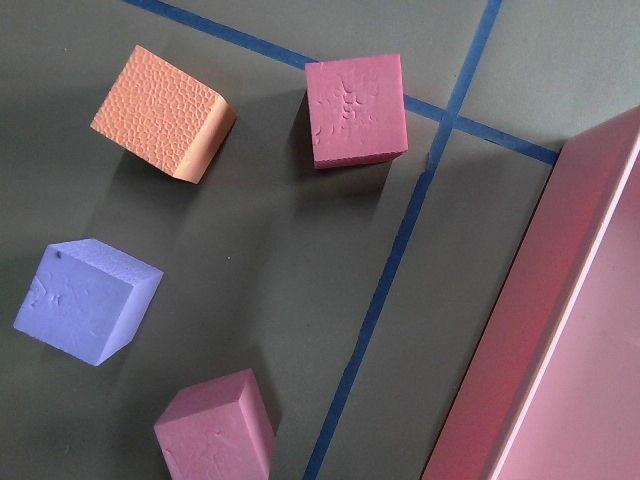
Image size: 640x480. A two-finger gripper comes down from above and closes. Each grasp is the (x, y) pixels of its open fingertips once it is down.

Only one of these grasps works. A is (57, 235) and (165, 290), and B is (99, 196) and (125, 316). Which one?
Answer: A

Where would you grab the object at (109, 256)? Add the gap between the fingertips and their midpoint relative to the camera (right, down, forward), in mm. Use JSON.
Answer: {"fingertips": [[53, 242], [163, 295]], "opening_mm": 85, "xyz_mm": [-150, 22, 325]}

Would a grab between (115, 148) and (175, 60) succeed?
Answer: Yes

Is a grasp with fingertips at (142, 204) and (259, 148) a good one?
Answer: No

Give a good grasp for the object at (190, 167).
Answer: [[140, 165], [201, 74]]

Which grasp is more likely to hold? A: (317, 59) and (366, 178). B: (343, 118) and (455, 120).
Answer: A

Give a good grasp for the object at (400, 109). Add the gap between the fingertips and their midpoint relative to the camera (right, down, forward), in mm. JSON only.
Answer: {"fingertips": [[294, 124], [412, 111]], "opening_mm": 82, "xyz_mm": [22, -84, 321]}

